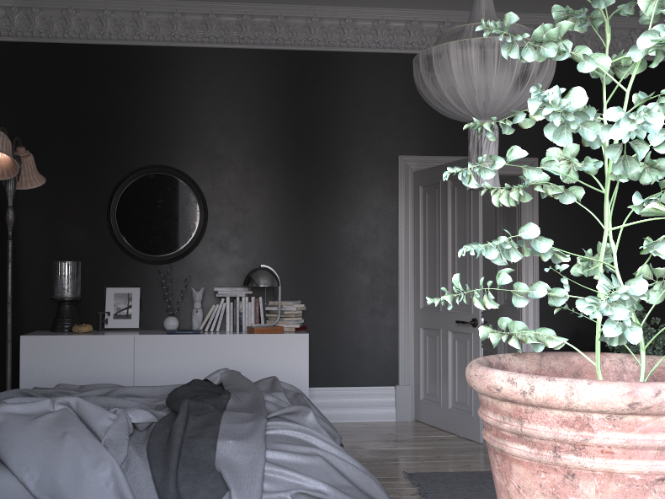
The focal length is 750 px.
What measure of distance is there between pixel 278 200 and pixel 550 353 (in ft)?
19.4

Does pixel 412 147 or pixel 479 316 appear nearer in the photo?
pixel 479 316

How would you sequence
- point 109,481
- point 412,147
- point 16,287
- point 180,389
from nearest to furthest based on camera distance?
point 109,481, point 180,389, point 16,287, point 412,147

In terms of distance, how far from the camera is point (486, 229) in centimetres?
1333

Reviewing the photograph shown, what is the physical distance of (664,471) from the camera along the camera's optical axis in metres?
0.90

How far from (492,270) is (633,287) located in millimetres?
12301

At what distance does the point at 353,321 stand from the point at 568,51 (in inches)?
240

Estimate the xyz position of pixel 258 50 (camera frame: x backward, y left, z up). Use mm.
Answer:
(-7061, 707, 1876)

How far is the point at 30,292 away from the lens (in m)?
6.68

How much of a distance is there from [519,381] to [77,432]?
2.67 metres

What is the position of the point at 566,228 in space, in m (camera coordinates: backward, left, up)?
(-7.45, -2.30, 0.21)

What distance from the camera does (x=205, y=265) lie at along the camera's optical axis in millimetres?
6921

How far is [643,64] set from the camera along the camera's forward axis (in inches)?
41.9

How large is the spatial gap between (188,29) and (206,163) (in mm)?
1249

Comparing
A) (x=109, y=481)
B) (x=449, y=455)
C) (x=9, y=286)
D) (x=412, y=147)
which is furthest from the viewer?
(x=412, y=147)

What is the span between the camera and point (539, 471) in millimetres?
953

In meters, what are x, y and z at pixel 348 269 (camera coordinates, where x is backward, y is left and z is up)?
(-7.12, -0.15, -0.19)

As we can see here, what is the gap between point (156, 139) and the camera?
689cm

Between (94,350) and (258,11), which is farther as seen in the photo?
(258,11)

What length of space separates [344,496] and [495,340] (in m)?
2.07

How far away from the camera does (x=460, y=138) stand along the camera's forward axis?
24.0 ft

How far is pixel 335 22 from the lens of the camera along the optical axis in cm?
713

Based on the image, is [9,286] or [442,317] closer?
[9,286]
